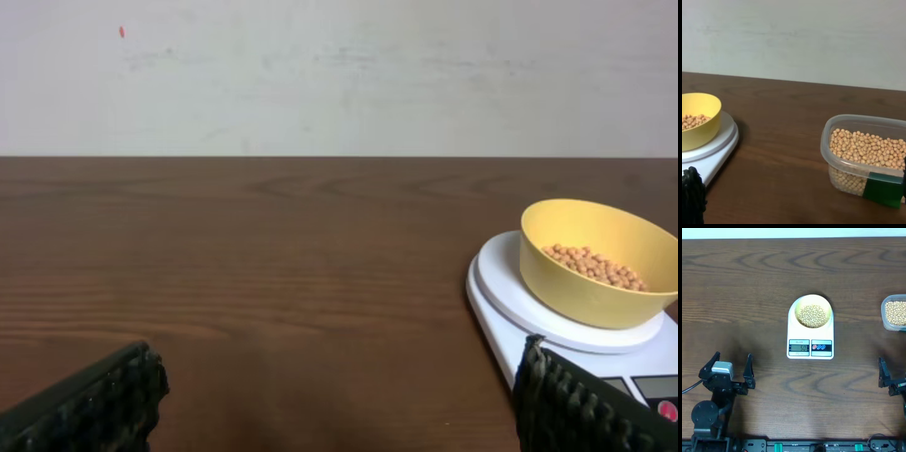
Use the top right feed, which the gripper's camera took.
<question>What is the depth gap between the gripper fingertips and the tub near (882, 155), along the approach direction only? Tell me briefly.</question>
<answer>16.1 cm.</answer>
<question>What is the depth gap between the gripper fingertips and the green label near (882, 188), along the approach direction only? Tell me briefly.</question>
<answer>11.5 cm.</answer>
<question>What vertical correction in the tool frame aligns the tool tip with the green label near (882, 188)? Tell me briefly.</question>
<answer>Target offset 11.8 cm down.</answer>
